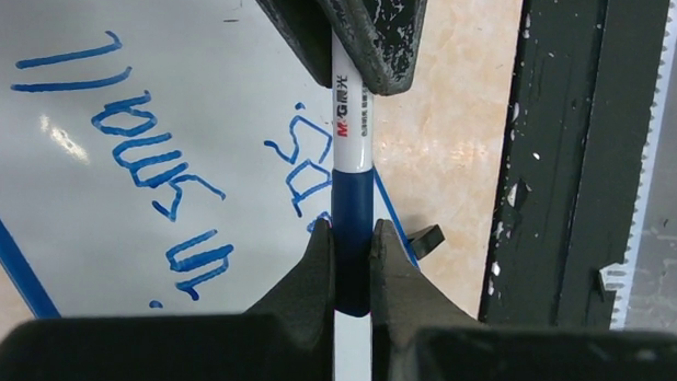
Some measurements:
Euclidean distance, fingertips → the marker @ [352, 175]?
Looks like 34 millimetres.
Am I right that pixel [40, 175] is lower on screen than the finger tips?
No.
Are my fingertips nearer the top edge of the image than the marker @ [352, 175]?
No.
